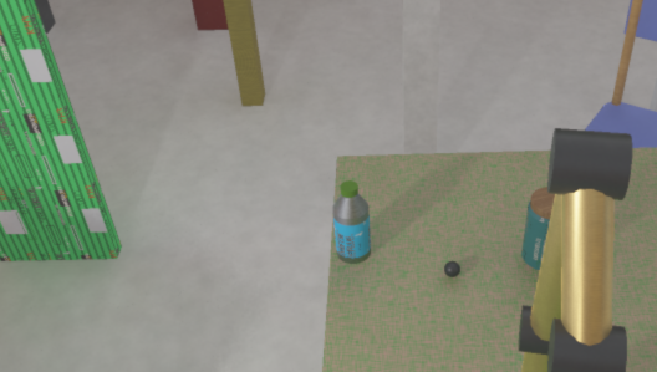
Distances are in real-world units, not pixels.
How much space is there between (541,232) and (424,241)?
0.224 meters

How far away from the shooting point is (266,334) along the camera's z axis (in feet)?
7.241

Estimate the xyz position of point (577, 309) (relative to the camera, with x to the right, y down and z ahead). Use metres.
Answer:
(0.225, 0.111, 0.646)

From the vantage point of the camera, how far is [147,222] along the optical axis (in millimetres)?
2658

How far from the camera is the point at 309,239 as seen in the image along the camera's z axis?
2.521 meters

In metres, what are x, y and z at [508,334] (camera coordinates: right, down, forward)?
(0.286, 0.236, 1.143)

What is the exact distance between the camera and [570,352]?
65.0 cm

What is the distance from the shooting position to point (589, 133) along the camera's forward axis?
2.050ft

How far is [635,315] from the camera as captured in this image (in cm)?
115.2

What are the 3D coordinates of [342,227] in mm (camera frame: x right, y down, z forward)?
(25, 71, 1242)

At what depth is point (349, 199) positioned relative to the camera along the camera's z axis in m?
1.221

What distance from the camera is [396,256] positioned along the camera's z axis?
51.07 inches

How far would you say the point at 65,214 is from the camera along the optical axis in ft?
7.855
